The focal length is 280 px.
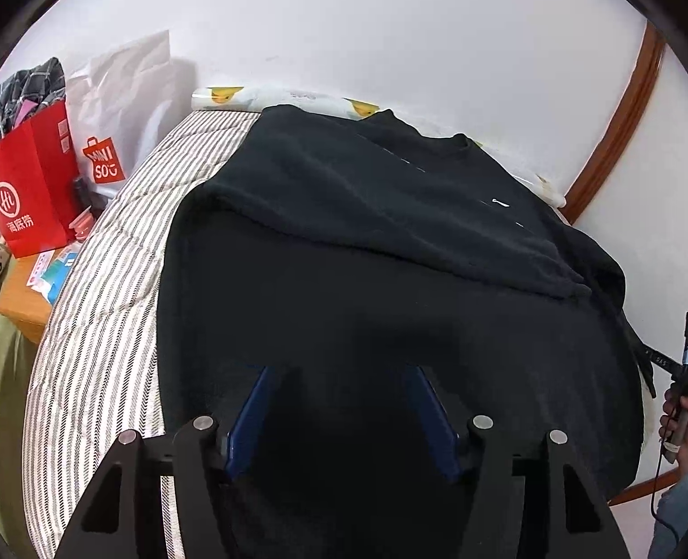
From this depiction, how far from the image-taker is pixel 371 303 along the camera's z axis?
0.192 metres

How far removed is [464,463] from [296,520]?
90mm

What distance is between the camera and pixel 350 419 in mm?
136

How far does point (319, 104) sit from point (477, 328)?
41.2 cm

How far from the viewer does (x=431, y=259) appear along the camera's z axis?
23.2cm

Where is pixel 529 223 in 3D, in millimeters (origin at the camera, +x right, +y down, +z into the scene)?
(297, -95, 365)

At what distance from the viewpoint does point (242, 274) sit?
179mm

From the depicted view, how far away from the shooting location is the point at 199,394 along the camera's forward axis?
122mm

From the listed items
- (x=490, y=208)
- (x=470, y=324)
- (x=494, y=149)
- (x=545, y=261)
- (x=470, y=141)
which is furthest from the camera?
(x=494, y=149)

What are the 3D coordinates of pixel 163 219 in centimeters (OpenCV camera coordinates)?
(-15.6, -5.4, 19.8)

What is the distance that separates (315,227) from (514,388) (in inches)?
8.03

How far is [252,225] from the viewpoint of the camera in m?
0.210

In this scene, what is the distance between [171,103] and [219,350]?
0.455m

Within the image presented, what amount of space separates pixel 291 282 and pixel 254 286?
2.6cm

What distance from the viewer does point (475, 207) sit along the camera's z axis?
0.314 metres

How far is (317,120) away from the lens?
31.5 centimetres

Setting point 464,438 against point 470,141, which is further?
point 470,141

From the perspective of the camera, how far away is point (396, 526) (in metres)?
0.097

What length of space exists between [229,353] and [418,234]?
0.608 ft

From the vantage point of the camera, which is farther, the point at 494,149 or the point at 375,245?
the point at 494,149

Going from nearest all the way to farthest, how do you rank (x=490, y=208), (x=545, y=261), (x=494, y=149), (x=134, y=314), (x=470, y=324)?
(x=134, y=314) → (x=470, y=324) → (x=545, y=261) → (x=490, y=208) → (x=494, y=149)

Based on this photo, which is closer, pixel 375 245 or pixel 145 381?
pixel 145 381

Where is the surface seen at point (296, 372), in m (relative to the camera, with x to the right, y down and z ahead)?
(-0.027, 0.052, 0.147)
